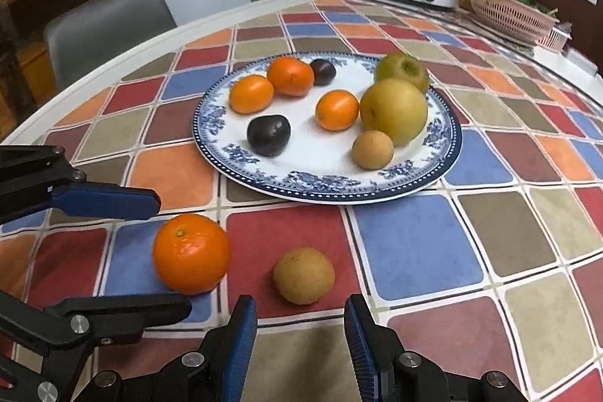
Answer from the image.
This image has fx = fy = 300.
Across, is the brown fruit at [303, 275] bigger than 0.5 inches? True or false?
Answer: true
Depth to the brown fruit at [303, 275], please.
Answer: roughly 5.1 inches
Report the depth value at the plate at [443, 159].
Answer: roughly 7.3 inches
